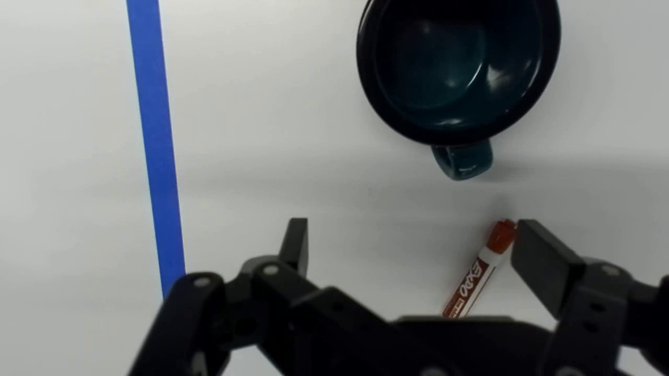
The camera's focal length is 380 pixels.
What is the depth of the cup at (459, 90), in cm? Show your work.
Real size ~ 9.9 cm
Edge pixels: (363, 90), (544, 90)
Size in pixels = 544 - 363 = 181 px
Distance from the camera = focal length * real size / size in pixels = 380 * 9.9 / 181 = 20.8 cm
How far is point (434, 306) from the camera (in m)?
0.346
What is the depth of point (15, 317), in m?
0.367
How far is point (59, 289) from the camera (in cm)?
35.5
